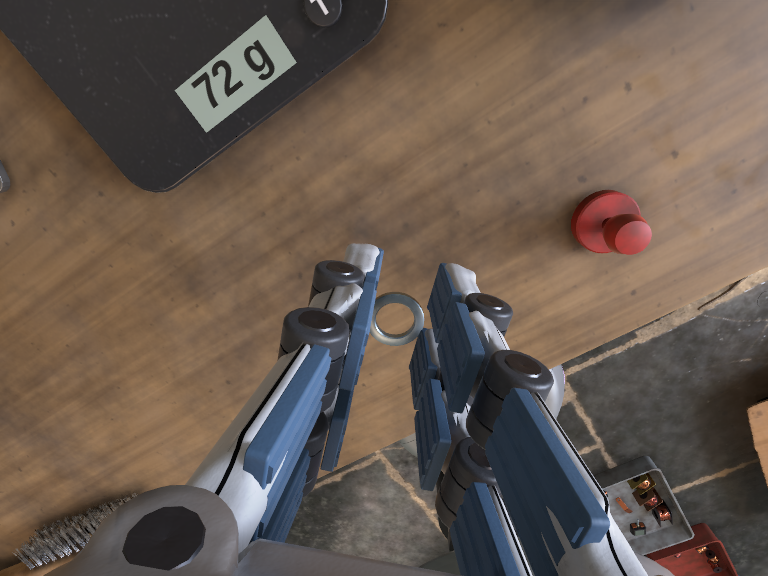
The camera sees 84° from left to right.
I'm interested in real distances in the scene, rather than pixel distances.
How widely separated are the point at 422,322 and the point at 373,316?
19 mm

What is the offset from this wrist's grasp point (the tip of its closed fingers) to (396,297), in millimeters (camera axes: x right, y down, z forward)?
(0, -13, 13)

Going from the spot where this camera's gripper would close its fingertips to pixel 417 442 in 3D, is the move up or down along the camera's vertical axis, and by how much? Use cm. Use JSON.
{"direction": "down", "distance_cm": 3.1}

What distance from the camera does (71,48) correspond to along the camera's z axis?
0.211 meters

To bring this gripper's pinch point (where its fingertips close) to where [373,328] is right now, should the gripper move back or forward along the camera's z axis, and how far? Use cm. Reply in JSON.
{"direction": "forward", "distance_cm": 1.9}

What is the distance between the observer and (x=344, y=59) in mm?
209

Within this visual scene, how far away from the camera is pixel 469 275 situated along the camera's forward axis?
0.489ft

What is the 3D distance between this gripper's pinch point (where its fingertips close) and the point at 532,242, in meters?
0.148

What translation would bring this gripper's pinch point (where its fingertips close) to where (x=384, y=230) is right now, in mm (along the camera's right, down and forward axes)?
(-4, -52, 112)

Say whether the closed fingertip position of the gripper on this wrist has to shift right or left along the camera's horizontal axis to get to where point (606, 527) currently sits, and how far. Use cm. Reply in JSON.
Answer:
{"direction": "right", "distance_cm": 2.8}

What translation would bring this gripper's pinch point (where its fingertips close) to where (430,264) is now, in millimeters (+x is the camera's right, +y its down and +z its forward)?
(25, -32, 120)

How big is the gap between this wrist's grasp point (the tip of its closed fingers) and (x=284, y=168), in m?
0.146

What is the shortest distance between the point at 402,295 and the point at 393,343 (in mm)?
21

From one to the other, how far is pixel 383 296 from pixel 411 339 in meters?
0.021

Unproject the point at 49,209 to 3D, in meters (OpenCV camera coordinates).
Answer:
(-0.206, -0.048, 0.263)

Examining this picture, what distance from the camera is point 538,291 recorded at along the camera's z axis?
10.73 inches

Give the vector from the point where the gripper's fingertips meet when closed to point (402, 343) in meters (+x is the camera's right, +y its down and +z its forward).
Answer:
(0.003, 0.005, 0.021)

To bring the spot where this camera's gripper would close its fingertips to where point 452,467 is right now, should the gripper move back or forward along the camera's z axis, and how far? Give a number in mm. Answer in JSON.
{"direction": "back", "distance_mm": 39}

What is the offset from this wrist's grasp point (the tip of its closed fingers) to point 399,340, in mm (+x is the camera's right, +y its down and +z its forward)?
(2, 4, 20)

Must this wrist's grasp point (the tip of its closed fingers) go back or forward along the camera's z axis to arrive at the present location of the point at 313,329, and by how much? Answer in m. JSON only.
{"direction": "back", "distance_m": 0.057}
